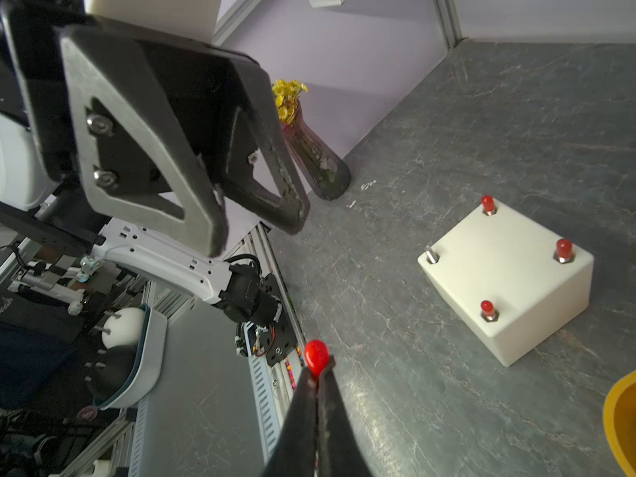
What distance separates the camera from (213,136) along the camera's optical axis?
0.444 ft

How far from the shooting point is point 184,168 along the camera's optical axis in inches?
3.35

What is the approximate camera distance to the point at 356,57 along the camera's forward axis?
655 mm

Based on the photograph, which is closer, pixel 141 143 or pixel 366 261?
pixel 141 143

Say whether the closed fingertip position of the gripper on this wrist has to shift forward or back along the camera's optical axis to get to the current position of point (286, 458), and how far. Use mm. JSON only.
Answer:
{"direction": "back", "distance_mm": 36}

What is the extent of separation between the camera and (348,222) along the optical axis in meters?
0.586

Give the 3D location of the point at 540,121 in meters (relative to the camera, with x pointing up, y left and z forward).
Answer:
(0.180, -0.367, 0.443)

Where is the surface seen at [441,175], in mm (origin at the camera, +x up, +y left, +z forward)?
(112, -233, 506)

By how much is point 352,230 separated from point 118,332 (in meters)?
0.670

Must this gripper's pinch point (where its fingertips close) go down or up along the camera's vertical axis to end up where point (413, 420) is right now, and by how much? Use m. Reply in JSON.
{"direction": "down", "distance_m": 0.164}

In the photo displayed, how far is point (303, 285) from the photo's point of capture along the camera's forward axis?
57.2cm

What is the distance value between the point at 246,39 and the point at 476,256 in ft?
1.951

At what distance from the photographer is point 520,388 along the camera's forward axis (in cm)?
30.0

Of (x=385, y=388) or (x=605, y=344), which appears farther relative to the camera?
(x=385, y=388)

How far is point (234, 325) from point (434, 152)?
1.864 ft

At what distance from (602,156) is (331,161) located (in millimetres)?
436

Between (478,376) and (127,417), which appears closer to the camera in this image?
(478,376)

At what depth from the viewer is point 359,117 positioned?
0.729 meters

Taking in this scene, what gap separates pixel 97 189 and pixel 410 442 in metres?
0.393

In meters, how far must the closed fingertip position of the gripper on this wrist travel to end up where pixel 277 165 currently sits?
0.083

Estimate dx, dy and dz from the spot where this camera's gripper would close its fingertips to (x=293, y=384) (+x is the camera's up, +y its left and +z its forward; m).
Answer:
(-0.189, 0.042, 0.377)

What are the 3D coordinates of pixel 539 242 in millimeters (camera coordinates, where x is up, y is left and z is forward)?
(-3, -212, 259)

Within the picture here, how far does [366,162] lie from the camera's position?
0.655 meters

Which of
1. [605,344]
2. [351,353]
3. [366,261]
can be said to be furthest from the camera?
[366,261]

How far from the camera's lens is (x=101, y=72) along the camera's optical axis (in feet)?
0.261

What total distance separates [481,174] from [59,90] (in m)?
0.524

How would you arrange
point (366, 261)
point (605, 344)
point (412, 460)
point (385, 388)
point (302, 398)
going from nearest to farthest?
point (302, 398)
point (605, 344)
point (412, 460)
point (385, 388)
point (366, 261)
